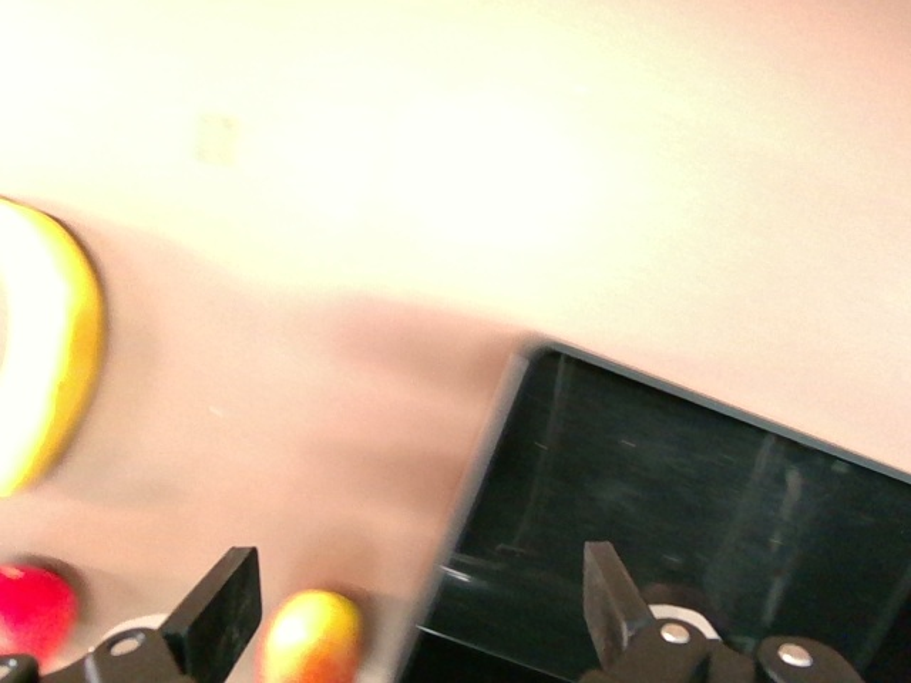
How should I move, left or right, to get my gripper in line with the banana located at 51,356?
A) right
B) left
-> B) left
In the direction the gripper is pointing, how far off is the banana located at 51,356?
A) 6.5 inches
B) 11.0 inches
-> A) 6.5 inches
